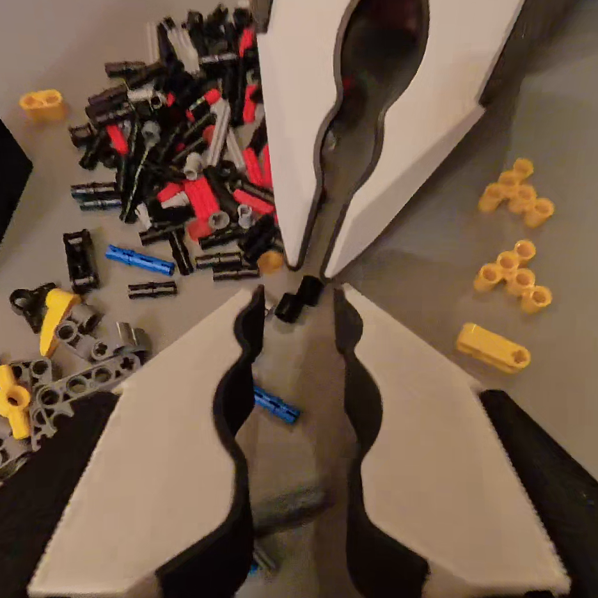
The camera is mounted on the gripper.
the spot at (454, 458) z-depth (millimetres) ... 79
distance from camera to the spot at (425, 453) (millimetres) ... 80
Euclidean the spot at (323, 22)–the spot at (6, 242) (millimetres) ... 132
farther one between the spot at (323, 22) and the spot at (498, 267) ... spot at (498, 267)
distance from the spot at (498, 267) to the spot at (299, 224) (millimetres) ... 73
